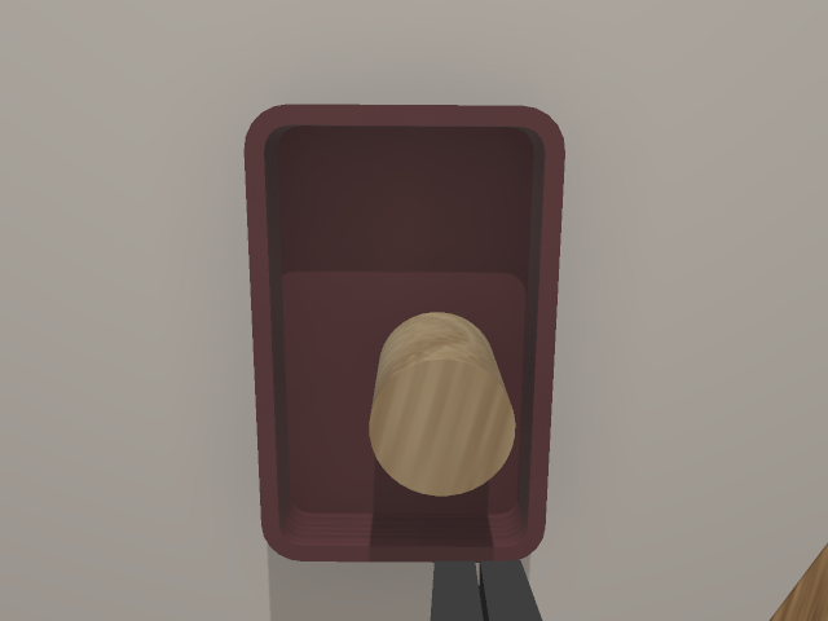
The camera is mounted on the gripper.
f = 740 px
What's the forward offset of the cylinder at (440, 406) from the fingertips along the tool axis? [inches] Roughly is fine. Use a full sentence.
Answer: Ignoring sideways offset, the cylinder at (440, 406) is ahead of the fingertips along the approach axis by 3 in.
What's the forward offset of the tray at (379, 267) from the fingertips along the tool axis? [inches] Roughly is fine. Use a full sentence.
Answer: Ignoring sideways offset, the tray at (379, 267) is ahead of the fingertips along the approach axis by 6 in.
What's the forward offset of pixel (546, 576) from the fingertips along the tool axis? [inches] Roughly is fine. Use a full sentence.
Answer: Ignoring sideways offset, pixel (546, 576) is ahead of the fingertips along the approach axis by 5 in.
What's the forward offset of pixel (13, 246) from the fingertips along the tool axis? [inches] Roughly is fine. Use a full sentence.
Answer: Ignoring sideways offset, pixel (13, 246) is ahead of the fingertips along the approach axis by 6 in.
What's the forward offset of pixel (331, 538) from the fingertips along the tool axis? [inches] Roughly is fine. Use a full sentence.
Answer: Ignoring sideways offset, pixel (331, 538) is ahead of the fingertips along the approach axis by 5 in.
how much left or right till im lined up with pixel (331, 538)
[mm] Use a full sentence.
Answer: To be in line with pixel (331, 538), the fingertips should slide 39 mm left.
